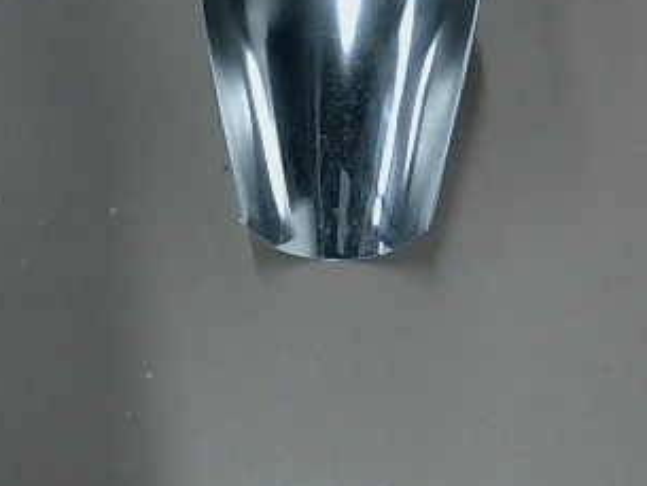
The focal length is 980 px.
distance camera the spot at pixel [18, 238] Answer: Roughly 37.2 centimeters from the viewpoint.
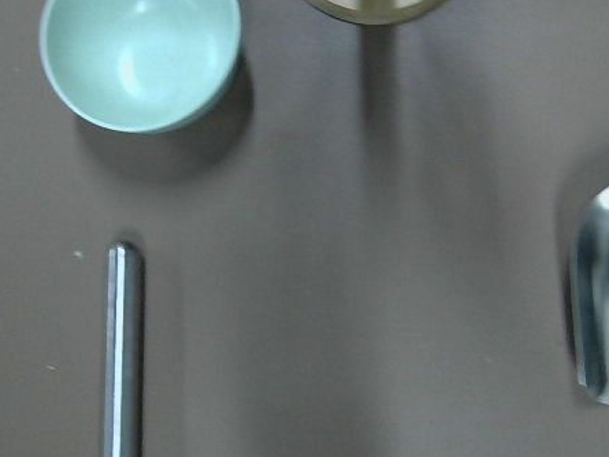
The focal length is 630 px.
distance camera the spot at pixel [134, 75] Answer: Roughly 46.1 centimeters from the viewpoint.
